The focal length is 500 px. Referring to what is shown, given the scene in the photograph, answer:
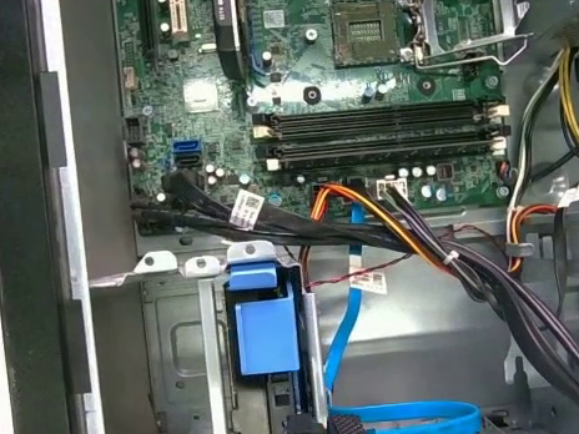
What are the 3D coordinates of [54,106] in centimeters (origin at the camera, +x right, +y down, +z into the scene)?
(-7.8, -3.7, 16.6)

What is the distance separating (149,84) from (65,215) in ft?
0.580

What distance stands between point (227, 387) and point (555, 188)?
266 millimetres

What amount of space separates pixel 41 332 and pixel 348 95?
23.6 centimetres

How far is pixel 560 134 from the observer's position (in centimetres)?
33.7

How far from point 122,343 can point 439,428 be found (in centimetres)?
17.4

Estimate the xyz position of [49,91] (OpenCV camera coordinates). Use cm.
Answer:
(-8.0, -4.1, 16.6)

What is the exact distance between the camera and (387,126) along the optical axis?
316 mm

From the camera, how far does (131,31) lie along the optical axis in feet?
1.052

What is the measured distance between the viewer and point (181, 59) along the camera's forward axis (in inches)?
12.64

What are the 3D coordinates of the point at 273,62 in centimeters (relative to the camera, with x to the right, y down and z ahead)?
(-1.0, -9.8, 32.4)

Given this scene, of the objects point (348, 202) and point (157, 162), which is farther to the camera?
point (157, 162)

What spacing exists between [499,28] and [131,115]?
23.9 cm

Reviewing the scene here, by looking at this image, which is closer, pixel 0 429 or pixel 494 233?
pixel 0 429

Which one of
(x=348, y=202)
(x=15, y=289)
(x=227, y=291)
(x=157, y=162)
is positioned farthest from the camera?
(x=157, y=162)

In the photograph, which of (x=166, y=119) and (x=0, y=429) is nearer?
(x=0, y=429)

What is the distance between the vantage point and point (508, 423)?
32.6 cm

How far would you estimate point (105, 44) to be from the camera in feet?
0.973

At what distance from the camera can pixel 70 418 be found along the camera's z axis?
0.157 meters

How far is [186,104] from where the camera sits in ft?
1.047

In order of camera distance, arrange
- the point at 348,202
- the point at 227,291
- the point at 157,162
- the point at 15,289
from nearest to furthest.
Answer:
the point at 15,289, the point at 227,291, the point at 348,202, the point at 157,162

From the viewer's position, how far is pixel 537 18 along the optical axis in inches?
11.65

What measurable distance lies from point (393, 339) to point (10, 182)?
0.255m
